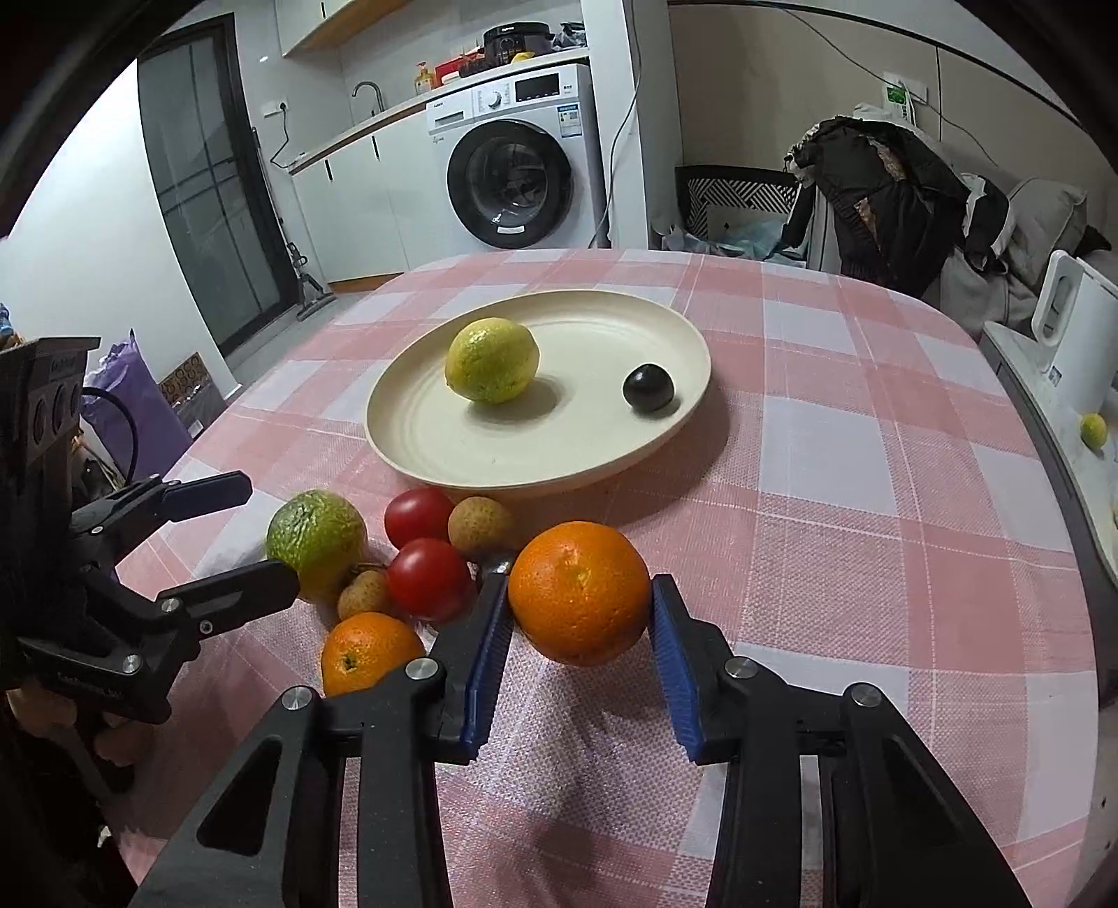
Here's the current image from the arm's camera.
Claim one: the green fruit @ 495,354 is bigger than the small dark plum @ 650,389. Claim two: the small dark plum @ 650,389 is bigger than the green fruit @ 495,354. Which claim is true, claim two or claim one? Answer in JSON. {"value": "claim one"}
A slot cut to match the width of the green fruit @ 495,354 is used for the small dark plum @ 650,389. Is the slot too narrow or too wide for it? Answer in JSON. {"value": "too wide"}
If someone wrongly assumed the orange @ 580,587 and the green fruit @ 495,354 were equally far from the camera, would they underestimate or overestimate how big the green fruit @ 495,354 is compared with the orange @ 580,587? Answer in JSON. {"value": "underestimate"}
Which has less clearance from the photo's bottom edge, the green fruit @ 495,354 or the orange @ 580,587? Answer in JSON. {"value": "the orange"}
